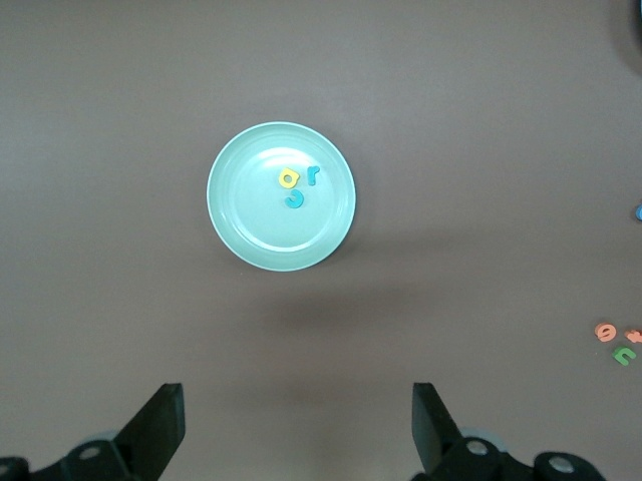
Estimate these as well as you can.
Would you say the green plate is wider than 30 cm? (Y/N)
N

